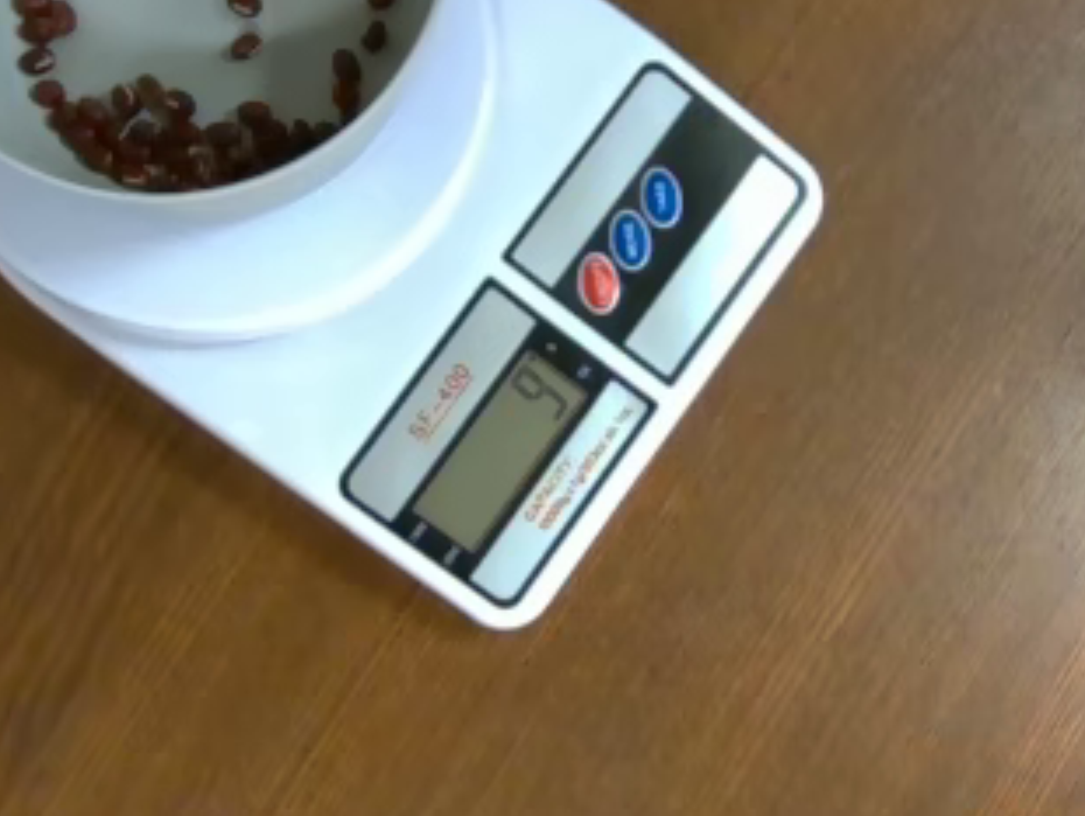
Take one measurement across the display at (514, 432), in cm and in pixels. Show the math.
Actual size ≈ 5.1 cm
Endpoints: (443, 530), (559, 372)
Apparent size = sqrt((559 - 443)^2 + (530 - 372)^2) = 196 px
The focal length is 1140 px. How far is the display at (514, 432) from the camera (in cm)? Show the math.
Depth = focal length * actual size / apparent size = 1140 * 5.1 / 196 = 29.7 cm
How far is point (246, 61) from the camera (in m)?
0.273
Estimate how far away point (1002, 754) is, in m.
0.320
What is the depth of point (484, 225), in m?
0.295
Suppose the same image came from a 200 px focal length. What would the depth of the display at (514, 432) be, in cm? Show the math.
Depth = focal length * actual size / apparent size = 200 * 5.1 / 196 = 5.2 cm
